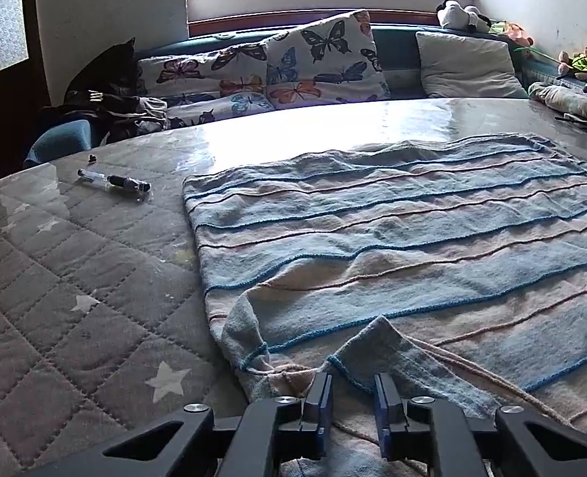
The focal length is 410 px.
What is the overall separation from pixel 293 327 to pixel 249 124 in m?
0.40

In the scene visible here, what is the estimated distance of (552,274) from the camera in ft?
0.73

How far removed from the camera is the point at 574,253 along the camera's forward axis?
0.792 feet

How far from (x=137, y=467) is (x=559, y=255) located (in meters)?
0.28

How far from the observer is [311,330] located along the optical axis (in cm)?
20.0

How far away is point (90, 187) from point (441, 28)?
2298 mm

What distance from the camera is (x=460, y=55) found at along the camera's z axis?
76.21 inches

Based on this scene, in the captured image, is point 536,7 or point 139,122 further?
point 536,7

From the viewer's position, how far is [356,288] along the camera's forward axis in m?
0.23

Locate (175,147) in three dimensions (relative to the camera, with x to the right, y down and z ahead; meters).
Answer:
(-0.149, -0.115, 0.491)

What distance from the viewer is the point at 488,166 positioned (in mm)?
381

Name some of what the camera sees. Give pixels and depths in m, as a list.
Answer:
- striped shirt [431,239]: 0.275 m
- pen [114,180]: 0.398 m
- quilted grey table cover [75,283]: 0.267 m
- butterfly-print cushion [323,58]: 1.827 m

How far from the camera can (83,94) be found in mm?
1398

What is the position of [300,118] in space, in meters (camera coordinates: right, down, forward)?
(0.006, -0.166, 0.549)

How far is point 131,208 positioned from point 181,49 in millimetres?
1729

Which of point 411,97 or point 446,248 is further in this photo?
point 411,97

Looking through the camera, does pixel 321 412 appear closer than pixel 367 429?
Yes

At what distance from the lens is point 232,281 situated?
0.777 feet
